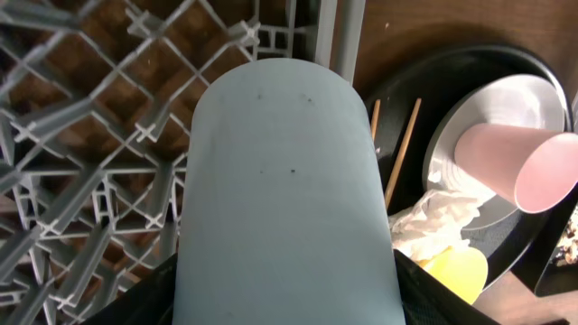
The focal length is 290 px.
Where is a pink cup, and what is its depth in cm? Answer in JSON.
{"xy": [520, 159], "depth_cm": 24.6}
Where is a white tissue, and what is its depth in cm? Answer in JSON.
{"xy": [426, 226], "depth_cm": 29.9}
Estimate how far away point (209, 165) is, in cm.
8.5
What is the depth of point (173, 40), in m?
0.22
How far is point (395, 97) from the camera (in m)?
0.29
